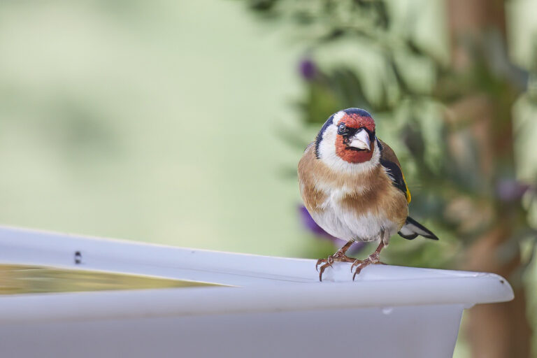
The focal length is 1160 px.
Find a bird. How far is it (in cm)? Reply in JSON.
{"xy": [355, 187], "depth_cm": 54.1}
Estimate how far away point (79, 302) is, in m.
0.392
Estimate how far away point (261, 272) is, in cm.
53.2
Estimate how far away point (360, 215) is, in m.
0.544
